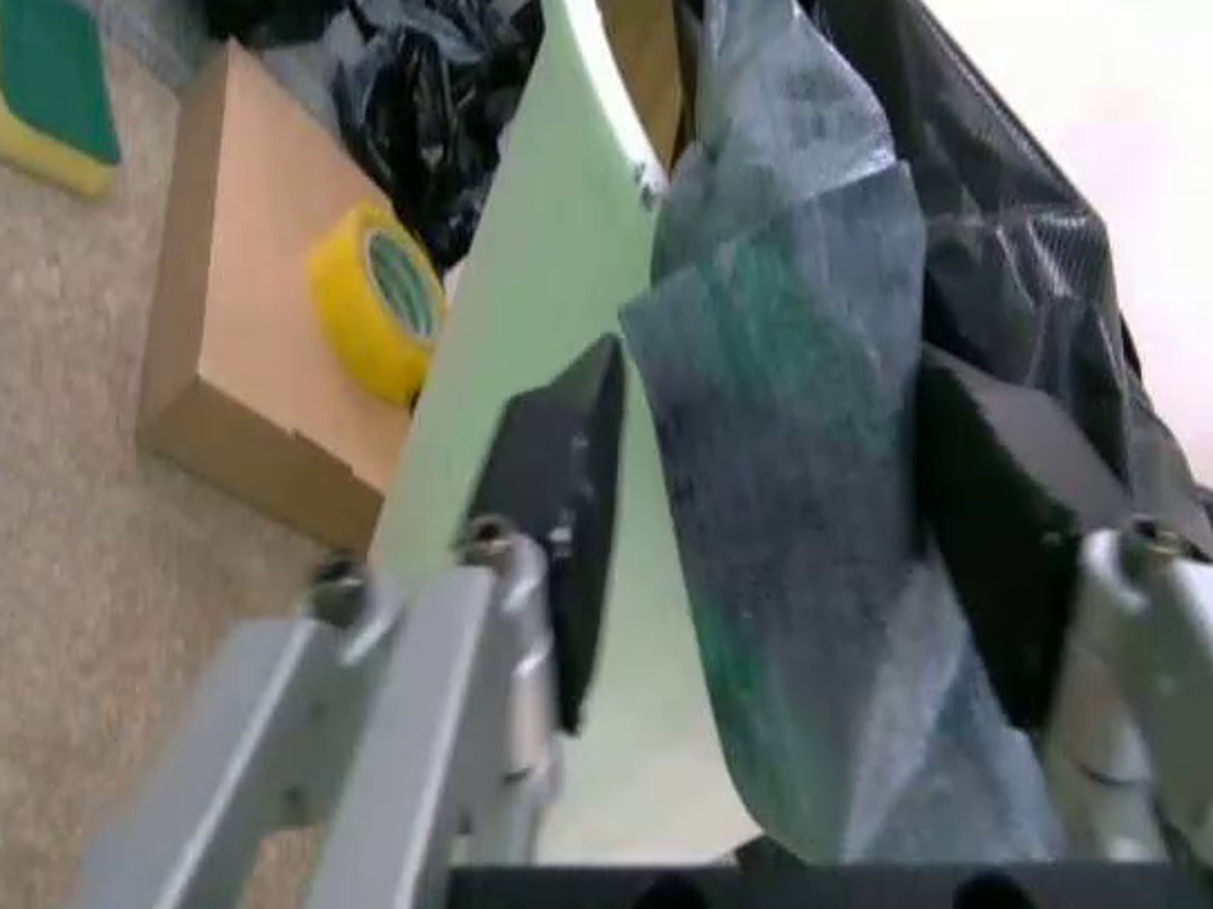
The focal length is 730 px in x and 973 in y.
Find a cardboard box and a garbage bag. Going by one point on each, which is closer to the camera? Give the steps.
Cardboard box: at (254, 406), depth ≈ 45.9 cm
Garbage bag: at (428, 99), depth ≈ 90.0 cm
Compare the depths: 45.9 < 90.0
Closer: cardboard box
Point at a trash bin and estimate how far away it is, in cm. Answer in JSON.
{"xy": [558, 260], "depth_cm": 19.1}
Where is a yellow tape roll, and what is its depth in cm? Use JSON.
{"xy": [388, 323], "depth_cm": 56.4}
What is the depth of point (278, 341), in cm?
50.5
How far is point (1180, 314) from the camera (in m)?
0.454
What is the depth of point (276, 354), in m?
0.499
